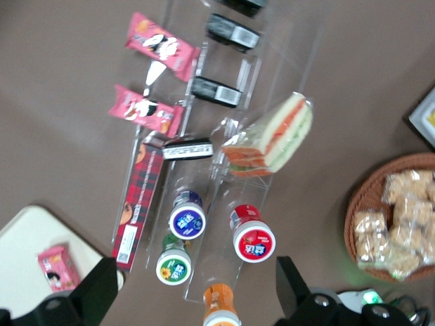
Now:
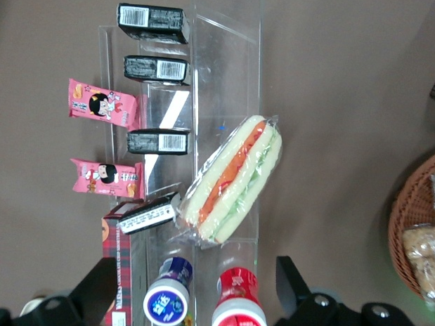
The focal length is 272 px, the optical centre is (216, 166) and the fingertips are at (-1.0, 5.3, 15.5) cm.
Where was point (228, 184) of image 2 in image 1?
[281, 135]
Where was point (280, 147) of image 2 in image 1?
[310, 121]
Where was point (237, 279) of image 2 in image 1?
[251, 212]
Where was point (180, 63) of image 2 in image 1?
[255, 35]
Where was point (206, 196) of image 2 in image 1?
[270, 136]
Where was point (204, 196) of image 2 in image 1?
[269, 135]
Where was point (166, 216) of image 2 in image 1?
[205, 153]
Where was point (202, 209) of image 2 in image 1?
[268, 145]
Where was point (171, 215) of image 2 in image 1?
[209, 153]
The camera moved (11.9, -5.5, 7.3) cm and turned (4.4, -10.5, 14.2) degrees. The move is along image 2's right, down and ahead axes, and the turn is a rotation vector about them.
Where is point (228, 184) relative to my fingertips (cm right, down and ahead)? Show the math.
Same point in image 1: (281, 135)
Lens distortion: small
Without the rotation = (281, 135) rotated by (-4.4, 10.5, -14.2) degrees = (328, 133)
Shift in x = 328 - 228 = 100 px
Pixels from centre = 328 - 216 = 112 px
Depth = (focal length * move right - pixels from centre * move ahead) / shift = (272 * 11.9 - 112 * 7.3) / 100 = (3236.8 - 817.6) / 100 = 2419.2 / 100 = 24.2 cm
Right of the camera = (x - centre x) * depth / focal length = (228 - 216) * 24.2 / 272 = 1.1 cm
Down from the camera = (y - centre y) * depth / focal length = (184 - 166) * 24.2 / 272 = 1.6 cm
From the fingertips = (right, down, depth) - fingertips = (1.1, 1.6, 24.2) - (-1.0, 5.3, 15.5) = (2.1, -3.7, 8.7) cm
Between the fingers? no
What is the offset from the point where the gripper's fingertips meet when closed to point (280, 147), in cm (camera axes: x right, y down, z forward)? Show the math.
Same point in image 1: (310, 121)
Lens distortion: small
Without the rotation = (310, 121) rotated by (-4.4, 10.5, -14.2) degrees = (355, 110)
Shift in x = 355 - 280 = 75 px
Pixels from centre = 355 - 216 = 139 px
Depth = (focal length * move right - pixels from centre * move ahead) / shift = (272 * 11.9 - 139 * 7.3) / 75 = (3236.8 - 1014.7) / 75 = 2222.1 / 75 = 29.6 cm
Right of the camera = (x - centre x) * depth / focal length = (280 - 216) * 29.6 / 272 = 7.0 cm
Down from the camera = (y - centre y) * depth / focal length = (147 - 166) * 29.6 / 272 = -2.1 cm
From the fingertips = (right, down, depth) - fingertips = (7.0, -2.1, 29.6) - (-1.0, 5.3, 15.5) = (8.0, -7.4, 14.1) cm
Between the fingers? no
